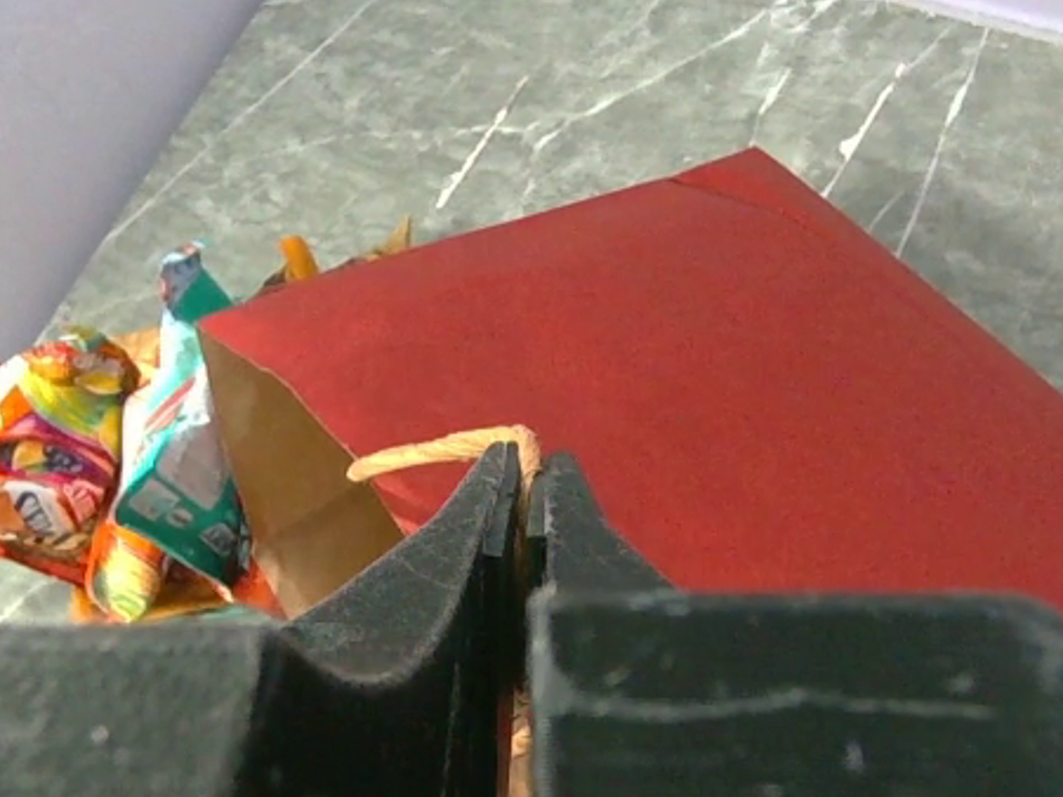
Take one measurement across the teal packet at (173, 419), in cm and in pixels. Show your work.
True span ≈ 15.1 cm
Endpoints: (162, 260), (184, 561)
Apparent span = √((184 - 162)² + (561 - 260)²) = 302 px
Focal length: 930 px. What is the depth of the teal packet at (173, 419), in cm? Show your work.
Distance from the camera = focal length · true span / apparent span = 930 · 15.1 / 302 = 46.5 cm
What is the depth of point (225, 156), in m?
0.707
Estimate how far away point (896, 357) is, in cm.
29.1
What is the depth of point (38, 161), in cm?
70.1
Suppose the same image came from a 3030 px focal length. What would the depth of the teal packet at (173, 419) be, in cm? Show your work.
Distance from the camera = focal length · true span / apparent span = 3030 · 15.1 / 302 = 151.5 cm
